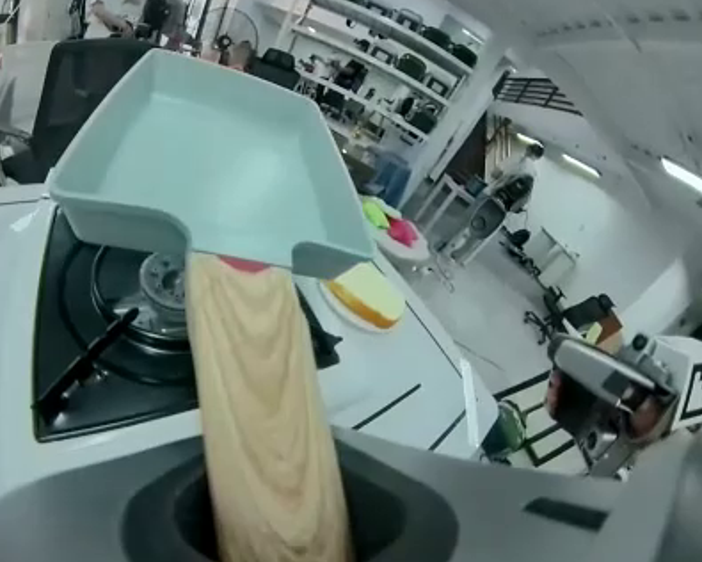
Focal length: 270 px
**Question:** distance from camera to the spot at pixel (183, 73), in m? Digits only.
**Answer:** 0.163

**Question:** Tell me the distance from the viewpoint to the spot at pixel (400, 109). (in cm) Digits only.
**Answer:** 305.6

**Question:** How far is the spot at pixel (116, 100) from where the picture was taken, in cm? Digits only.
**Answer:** 10.7

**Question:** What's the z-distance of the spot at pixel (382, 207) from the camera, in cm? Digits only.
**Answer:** 243.5

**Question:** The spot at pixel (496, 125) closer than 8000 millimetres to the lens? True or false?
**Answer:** true

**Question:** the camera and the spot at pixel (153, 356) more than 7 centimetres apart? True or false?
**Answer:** true

